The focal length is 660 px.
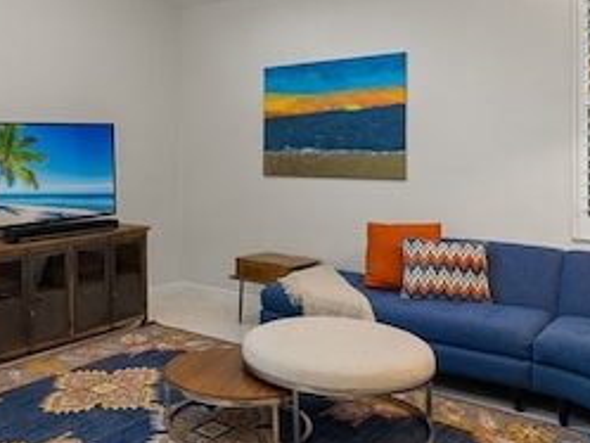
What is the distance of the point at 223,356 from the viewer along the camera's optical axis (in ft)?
11.1

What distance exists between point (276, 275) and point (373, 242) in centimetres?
76

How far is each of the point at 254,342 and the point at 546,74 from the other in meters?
2.50

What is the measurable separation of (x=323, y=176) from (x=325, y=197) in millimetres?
164

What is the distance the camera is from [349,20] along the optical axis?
4.99 meters

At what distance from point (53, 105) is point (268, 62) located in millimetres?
1783

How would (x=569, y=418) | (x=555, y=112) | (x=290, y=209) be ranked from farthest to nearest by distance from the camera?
(x=290, y=209) → (x=555, y=112) → (x=569, y=418)

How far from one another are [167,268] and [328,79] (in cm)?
222

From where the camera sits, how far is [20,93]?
445 centimetres

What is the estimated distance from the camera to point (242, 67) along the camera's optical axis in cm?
551

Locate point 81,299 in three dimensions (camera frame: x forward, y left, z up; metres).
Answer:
(4.36, 1.46, -0.53)

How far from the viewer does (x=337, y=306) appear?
158 inches

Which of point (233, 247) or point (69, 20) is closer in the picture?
point (69, 20)

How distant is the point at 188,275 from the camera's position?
604 cm

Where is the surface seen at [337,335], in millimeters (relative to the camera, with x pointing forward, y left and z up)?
(3331, -170, -528)

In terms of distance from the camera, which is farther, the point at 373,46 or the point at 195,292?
the point at 195,292

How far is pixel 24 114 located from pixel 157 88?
1431 mm

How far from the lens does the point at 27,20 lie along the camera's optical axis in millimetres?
4438

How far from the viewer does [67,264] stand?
4.24m

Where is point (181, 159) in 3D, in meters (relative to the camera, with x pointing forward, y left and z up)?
(5.96, 1.06, 0.57)

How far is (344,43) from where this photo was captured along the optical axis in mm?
5021

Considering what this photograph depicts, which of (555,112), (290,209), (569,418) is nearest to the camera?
(569,418)

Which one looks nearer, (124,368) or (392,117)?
(124,368)
